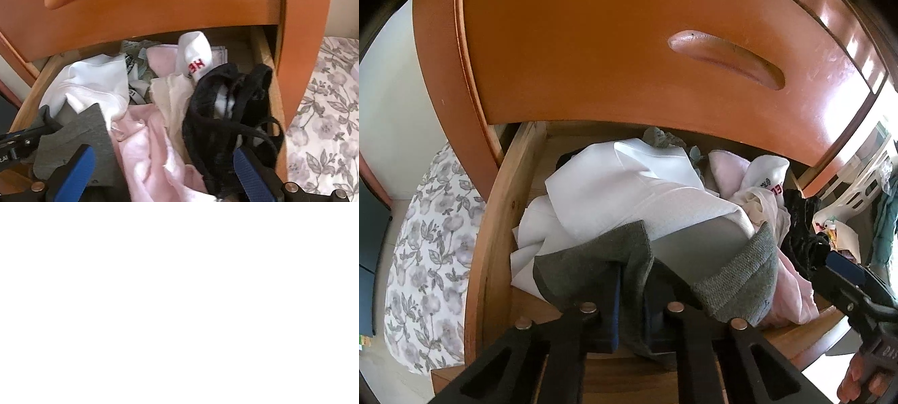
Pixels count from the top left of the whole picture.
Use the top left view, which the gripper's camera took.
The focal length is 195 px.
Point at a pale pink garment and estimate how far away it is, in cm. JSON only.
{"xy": [168, 179], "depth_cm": 13.6}
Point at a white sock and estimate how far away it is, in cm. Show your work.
Position in the image: (196, 55)
Opposite edges: (193, 79), (195, 31)
Size in pixels = sqrt((195 - 193)^2 + (79 - 31)^2) = 48 px
Actual size ≈ 4.7 cm
Depth = focal length * actual size / size in pixels = 195 * 4.7 / 48 = 19.1 cm
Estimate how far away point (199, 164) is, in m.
0.14
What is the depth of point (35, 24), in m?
0.21
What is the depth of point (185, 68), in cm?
20.8
